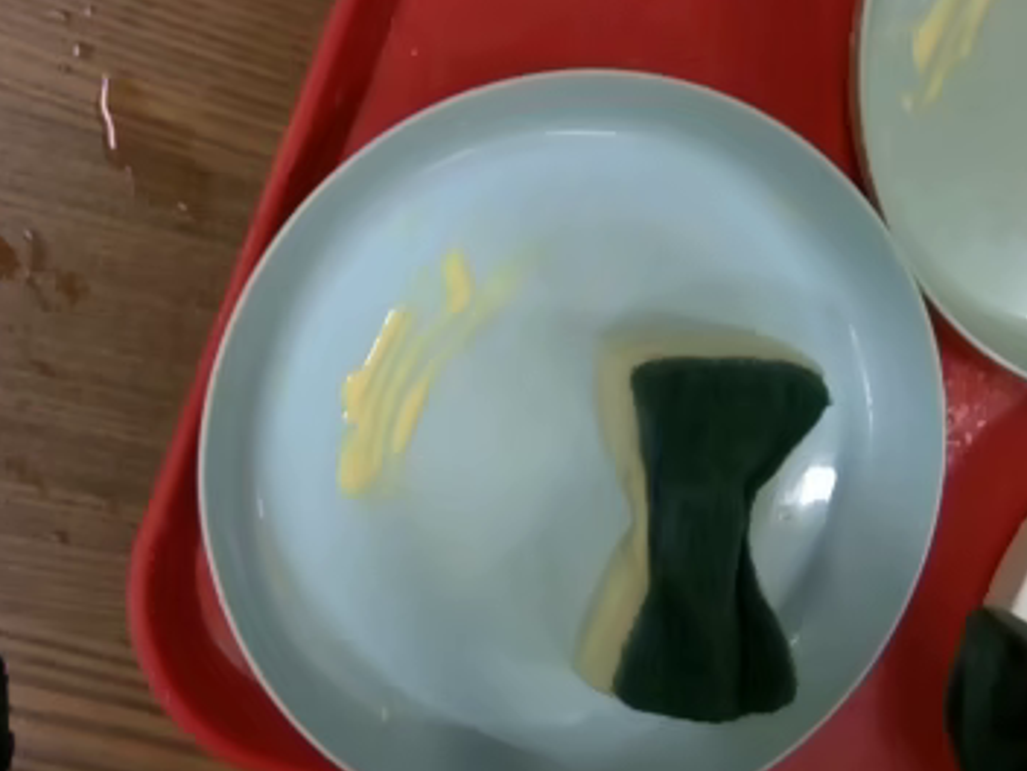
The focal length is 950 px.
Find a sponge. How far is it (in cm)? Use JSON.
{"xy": [704, 416], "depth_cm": 21.9}
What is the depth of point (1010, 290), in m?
0.259
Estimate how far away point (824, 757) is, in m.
0.266
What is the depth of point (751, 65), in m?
0.246
